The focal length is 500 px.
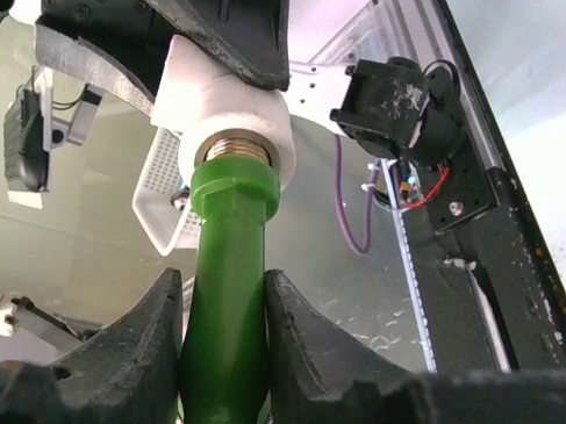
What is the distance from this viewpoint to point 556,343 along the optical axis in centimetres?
43.3

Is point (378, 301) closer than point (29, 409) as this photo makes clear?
No

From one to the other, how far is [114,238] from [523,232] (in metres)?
1.43

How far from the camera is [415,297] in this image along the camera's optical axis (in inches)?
21.72

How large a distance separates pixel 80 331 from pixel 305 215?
21.38 inches

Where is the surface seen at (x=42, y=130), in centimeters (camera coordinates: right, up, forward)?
(-30.2, 10.2, 59.7)

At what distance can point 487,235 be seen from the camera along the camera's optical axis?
51.0cm

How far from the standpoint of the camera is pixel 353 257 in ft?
2.12

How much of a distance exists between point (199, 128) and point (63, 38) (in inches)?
4.09

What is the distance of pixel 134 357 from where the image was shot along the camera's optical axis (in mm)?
79

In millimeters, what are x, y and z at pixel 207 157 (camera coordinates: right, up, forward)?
(-24, 17, 158)

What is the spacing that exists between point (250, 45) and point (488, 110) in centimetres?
46.1

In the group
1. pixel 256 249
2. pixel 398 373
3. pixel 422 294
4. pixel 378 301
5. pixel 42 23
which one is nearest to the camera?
pixel 398 373

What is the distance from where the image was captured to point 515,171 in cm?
52.5

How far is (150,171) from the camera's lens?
1099 mm

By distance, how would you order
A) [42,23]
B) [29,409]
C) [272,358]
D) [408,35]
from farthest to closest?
[408,35]
[42,23]
[272,358]
[29,409]

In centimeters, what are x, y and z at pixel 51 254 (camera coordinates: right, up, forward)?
(-81.7, -15.2, 168.6)

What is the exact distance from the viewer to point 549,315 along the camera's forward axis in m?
0.44

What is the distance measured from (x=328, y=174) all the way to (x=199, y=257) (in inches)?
23.99

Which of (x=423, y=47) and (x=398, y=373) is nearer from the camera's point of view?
(x=398, y=373)

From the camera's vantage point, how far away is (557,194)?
47.3cm

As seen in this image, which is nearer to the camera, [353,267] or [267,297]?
[267,297]

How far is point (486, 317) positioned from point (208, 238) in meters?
0.42
